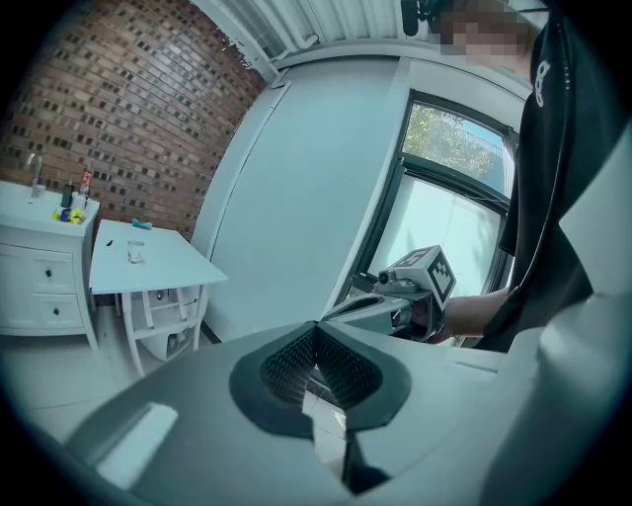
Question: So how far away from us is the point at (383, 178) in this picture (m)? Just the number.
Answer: 0.775

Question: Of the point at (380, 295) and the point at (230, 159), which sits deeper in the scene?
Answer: point at (230, 159)

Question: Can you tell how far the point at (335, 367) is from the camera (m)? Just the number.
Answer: 0.081

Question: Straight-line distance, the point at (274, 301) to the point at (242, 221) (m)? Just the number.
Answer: 0.571

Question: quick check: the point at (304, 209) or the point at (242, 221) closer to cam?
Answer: point at (304, 209)

